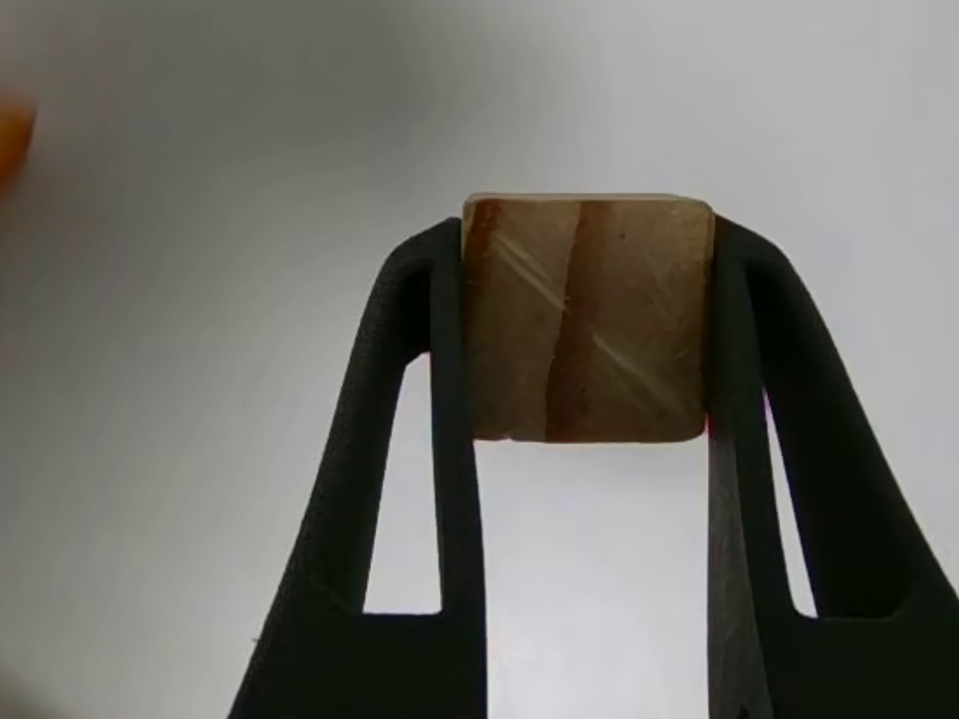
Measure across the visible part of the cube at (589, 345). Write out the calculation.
True span ≈ 2.8 cm
Endpoints: (589, 195), (589, 443)
Span in pixels = 443 - 195 = 248 px
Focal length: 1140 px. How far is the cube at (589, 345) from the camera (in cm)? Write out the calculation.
Distance from the camera = focal length × true span / span in pixels = 1140 × 2.8 / 248 = 12.9 cm
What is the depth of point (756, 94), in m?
0.265
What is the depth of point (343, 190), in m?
0.250
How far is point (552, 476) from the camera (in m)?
0.261
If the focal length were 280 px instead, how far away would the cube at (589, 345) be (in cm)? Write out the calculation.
Distance from the camera = focal length × true span / span in pixels = 280 × 2.8 / 248 = 3.2 cm
